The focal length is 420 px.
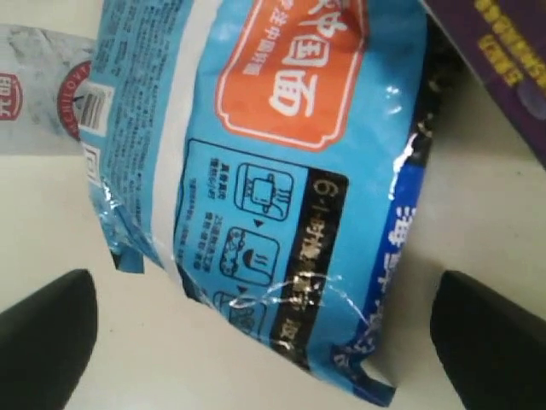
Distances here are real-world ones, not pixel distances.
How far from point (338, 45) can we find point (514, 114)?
50 millimetres

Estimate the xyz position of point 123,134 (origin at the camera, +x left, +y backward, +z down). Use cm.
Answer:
(5.0, -14.1, -1.8)

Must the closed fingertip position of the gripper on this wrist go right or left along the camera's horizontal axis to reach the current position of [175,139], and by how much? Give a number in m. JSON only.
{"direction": "left", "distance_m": 0.029}

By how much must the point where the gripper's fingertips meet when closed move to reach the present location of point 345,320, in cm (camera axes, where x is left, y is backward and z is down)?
(-2.2, -0.2, 0.7)

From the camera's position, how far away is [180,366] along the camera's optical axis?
234 mm

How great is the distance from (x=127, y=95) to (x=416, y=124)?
0.092 meters

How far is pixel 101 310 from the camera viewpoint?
0.317 ft

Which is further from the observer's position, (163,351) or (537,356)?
(163,351)

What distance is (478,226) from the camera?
120 millimetres

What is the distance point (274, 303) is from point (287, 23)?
82 millimetres

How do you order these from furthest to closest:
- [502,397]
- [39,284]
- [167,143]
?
1. [39,284]
2. [167,143]
3. [502,397]

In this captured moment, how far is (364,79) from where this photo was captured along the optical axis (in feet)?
0.368

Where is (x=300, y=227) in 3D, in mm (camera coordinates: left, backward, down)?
(-8, -120, 11)

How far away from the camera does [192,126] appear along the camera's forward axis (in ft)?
0.415

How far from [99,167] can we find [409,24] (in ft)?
0.363

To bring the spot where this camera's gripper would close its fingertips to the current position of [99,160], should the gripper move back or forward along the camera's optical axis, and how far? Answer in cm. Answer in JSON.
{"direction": "forward", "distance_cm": 3.0}

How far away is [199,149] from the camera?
0.126m

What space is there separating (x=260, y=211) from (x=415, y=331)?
2.05 inches

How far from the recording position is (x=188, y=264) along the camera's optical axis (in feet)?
0.445

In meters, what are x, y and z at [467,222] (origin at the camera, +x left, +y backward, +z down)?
(-0.056, -0.121, 0.010)

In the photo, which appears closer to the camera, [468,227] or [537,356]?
[537,356]

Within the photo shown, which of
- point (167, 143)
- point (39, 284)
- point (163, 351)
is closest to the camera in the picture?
point (167, 143)

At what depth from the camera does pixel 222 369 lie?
8.17 inches

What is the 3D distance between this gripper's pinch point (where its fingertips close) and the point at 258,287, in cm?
0.8

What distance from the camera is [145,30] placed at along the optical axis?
139 mm
